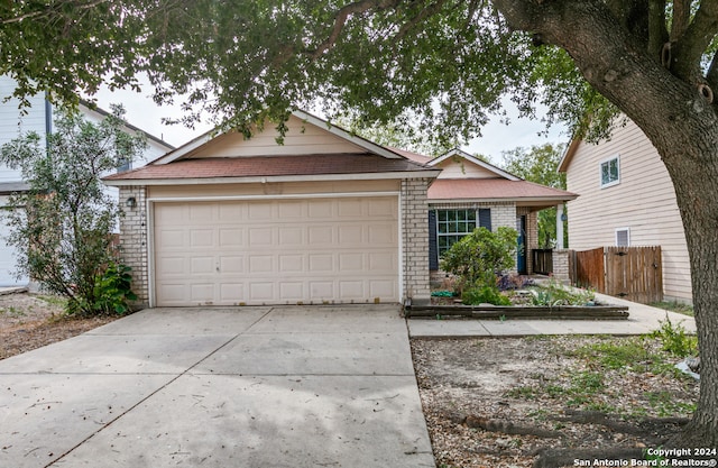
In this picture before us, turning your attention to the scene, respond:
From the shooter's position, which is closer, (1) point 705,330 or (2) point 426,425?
(1) point 705,330

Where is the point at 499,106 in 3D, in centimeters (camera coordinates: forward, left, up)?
(749, -258, 234)

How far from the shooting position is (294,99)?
647cm

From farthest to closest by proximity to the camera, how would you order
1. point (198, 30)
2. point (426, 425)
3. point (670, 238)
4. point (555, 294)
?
point (670, 238)
point (555, 294)
point (198, 30)
point (426, 425)

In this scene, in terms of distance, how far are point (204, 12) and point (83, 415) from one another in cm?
431

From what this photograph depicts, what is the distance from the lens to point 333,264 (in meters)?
9.08

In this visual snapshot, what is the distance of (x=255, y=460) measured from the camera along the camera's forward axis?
2.92m

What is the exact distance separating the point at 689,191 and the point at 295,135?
8.22 m

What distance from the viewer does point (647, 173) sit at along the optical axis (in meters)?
12.4

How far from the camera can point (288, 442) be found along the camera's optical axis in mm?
3178

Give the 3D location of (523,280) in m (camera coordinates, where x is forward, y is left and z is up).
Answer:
(12.06, -4.85, -1.36)

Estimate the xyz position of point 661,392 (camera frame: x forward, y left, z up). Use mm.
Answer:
(4082, -3017, -1579)

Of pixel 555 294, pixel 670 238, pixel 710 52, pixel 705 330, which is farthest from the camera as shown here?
pixel 670 238

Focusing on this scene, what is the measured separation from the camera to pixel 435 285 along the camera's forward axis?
11.9 meters

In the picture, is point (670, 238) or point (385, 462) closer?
point (385, 462)

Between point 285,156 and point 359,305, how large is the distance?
3.88 metres

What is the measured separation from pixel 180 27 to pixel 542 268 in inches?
508

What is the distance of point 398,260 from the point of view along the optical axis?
8.89 metres

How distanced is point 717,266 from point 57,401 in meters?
5.66

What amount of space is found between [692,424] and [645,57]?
8.26 feet

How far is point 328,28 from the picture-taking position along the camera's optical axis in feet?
18.5

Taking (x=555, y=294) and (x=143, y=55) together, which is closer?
(x=143, y=55)

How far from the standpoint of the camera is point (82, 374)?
16.1ft
